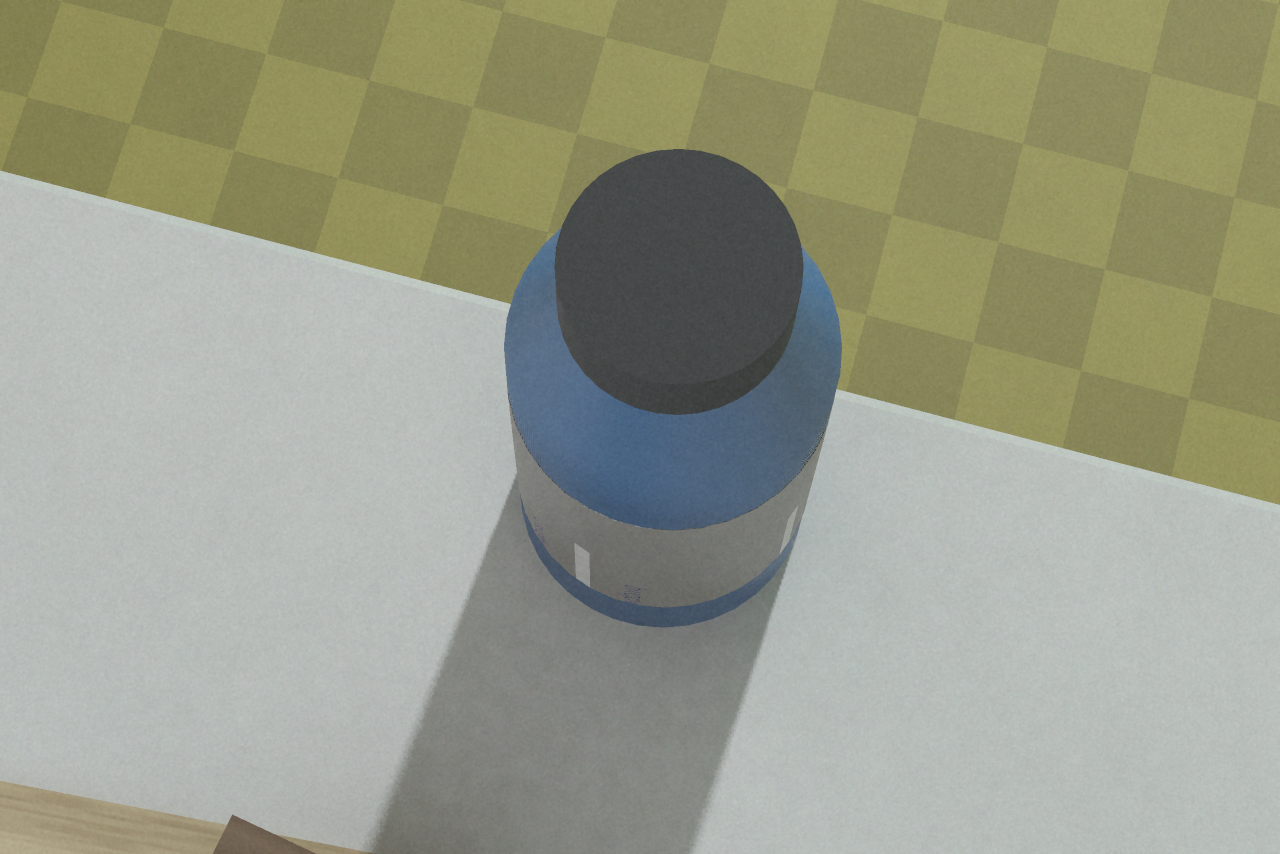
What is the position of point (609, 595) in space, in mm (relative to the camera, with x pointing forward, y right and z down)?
(422, -5, 25)

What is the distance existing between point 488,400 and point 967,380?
0.772m

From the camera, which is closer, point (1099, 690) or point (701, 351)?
point (701, 351)

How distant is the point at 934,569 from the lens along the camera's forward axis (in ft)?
1.443

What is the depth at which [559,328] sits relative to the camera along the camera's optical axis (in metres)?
0.355

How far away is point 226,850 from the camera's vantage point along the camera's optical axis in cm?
38.7

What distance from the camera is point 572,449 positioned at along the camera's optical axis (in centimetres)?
36.3

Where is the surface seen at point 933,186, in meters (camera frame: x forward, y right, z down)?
(1.225, 0.127, -0.104)

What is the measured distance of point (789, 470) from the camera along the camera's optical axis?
371 millimetres

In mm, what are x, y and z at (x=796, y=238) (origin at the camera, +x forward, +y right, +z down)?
(342, 19, -23)

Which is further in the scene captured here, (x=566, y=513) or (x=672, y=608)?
(x=672, y=608)

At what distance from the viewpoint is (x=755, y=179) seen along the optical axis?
1.130 feet

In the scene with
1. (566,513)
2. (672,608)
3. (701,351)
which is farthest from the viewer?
(672,608)

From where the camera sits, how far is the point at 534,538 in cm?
43.2

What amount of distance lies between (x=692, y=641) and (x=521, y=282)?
0.279ft

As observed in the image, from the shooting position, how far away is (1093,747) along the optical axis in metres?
0.432

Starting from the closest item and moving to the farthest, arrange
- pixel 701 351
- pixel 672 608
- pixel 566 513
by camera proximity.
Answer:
pixel 701 351, pixel 566 513, pixel 672 608

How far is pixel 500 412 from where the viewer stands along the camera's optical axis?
0.446 m

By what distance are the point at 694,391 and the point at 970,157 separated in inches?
35.66

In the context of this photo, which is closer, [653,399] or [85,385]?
[653,399]

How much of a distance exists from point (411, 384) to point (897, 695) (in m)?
0.090

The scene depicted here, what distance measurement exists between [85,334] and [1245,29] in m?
0.887

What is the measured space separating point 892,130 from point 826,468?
803 mm
